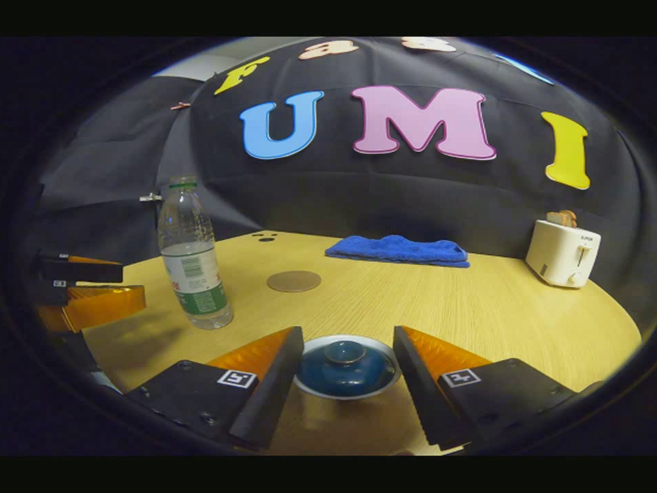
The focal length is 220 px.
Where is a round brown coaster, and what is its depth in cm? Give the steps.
Location: (293, 280)
Opposite edges: (266, 281), (321, 281)
Size in the image = 321 - 266 = 55 px
True size ≈ 10.8 cm
Depth = focal length × true size / size in the image = 220 × 10.8 / 55 = 43.2 cm
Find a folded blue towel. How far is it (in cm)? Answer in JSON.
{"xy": [398, 250], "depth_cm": 54.9}
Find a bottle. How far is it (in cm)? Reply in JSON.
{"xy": [192, 263], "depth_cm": 20.2}
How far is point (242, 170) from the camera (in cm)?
70.8
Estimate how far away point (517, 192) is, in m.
0.44
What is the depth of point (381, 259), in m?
0.53
